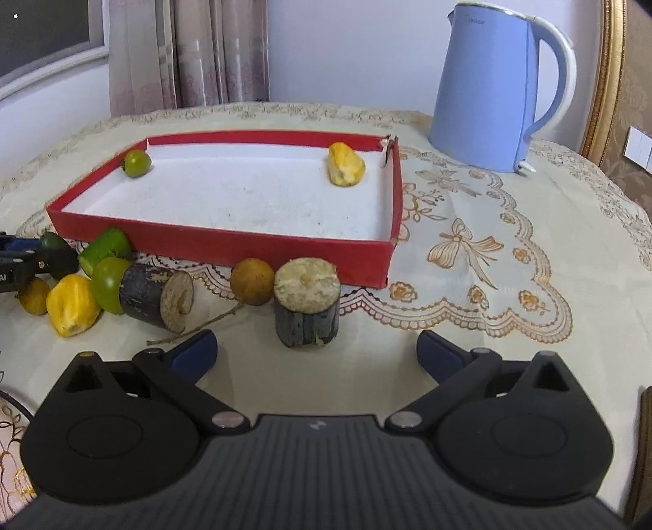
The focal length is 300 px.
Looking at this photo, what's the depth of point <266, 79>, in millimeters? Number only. 1200
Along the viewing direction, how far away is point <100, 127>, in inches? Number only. 22.9
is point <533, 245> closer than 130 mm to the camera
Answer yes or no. No
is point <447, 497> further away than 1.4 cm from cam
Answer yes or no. Yes
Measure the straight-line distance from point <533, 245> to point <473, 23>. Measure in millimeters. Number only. 288
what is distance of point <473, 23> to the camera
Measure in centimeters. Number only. 25.9
